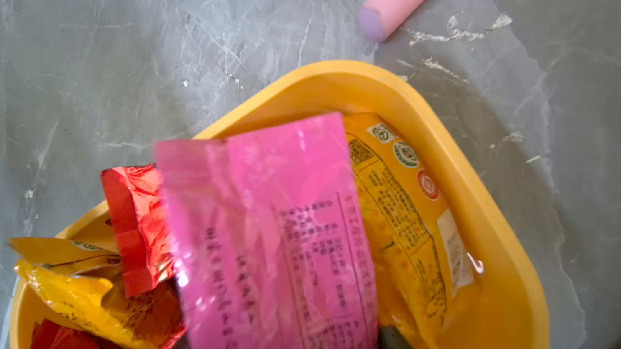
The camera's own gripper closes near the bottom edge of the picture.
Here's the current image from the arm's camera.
Prompt: Say whether the red sachet at x=132, y=184 is less than 4 centimeters from the pincer tips. Yes or no?
Response: No.

Prompt: In 3D, how far are the fingertips from the pink sachet at x=271, y=252? Answer in a sentence.
Response: I estimate 3.8 centimeters.

